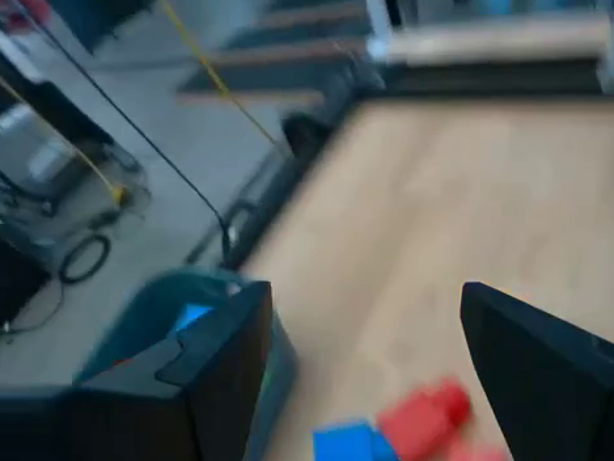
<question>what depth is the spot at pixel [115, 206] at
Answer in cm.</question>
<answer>approx. 237.0 centimetres</answer>
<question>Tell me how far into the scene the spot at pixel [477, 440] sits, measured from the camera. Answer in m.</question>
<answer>approx. 0.261 metres</answer>
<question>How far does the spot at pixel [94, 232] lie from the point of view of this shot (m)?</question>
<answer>approx. 2.270 metres</answer>
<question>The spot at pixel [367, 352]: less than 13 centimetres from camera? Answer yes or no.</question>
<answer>no</answer>
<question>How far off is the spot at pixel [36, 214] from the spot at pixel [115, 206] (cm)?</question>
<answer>approx. 70.4 centimetres</answer>
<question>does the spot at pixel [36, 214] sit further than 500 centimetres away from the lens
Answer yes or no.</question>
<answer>no</answer>
